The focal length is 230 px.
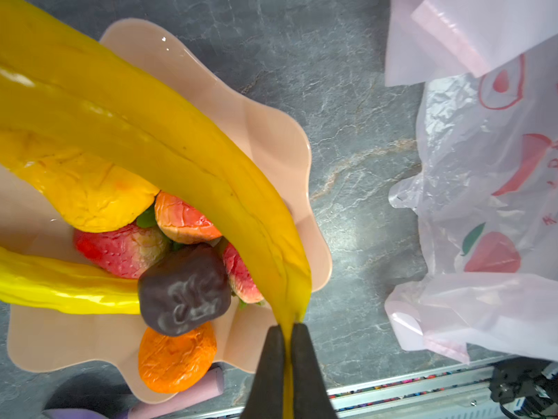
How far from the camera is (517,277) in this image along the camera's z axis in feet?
0.572

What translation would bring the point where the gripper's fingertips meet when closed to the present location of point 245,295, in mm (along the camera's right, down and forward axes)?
(-25, 10, 76)

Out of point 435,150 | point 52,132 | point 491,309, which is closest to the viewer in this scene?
point 52,132

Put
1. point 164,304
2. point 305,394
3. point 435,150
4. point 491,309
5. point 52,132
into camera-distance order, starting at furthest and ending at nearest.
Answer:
point 435,150 → point 491,309 → point 164,304 → point 52,132 → point 305,394

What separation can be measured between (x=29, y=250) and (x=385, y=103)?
30.7 cm

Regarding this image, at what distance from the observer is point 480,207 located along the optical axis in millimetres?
255

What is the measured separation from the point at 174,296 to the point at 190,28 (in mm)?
182

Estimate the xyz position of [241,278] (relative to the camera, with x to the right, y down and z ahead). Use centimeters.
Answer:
(-2.8, 4.7, 17.1)

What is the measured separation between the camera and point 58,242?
0.604ft

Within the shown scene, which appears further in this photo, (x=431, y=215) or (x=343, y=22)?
(x=431, y=215)

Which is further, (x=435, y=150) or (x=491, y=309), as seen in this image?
(x=435, y=150)

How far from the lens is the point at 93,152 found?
5.15 inches

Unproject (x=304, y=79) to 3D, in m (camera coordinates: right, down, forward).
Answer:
(0.021, -0.102, 0.196)

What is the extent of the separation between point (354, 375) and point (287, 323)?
0.968ft

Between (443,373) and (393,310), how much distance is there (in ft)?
0.675

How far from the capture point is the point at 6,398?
267mm

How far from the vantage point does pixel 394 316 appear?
0.232 metres

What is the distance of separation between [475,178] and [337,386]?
0.295 m

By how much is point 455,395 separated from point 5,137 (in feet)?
1.832

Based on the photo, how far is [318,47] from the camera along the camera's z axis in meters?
0.190

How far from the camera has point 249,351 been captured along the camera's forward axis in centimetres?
20.6

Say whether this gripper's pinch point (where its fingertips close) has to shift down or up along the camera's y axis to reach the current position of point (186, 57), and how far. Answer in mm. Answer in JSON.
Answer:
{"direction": "up", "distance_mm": 128}

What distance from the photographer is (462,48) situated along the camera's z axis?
121 millimetres

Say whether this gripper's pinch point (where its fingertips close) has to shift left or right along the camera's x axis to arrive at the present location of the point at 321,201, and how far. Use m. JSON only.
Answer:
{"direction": "right", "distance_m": 0.042}

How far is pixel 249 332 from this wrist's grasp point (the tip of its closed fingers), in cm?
13.1

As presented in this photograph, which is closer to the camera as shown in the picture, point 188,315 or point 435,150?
point 188,315

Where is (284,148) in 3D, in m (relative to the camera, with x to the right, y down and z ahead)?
(0.003, -0.037, 0.155)
